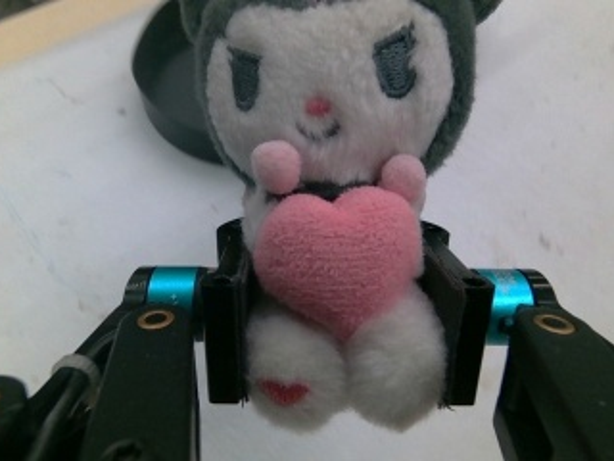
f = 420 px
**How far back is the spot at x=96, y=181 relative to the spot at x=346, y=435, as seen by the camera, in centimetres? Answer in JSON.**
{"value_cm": 5.1}

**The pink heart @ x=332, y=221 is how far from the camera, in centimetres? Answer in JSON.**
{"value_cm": 7.7}

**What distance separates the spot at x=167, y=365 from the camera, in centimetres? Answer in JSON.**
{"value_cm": 6.0}

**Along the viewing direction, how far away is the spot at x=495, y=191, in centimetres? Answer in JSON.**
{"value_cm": 26.7}

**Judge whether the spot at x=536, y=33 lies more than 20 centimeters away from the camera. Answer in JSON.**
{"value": true}

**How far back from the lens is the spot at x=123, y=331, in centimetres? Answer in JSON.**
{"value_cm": 6.8}

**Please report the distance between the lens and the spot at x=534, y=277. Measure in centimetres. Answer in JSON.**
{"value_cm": 8.9}

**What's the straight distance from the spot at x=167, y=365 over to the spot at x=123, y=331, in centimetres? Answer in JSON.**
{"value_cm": 1.3}

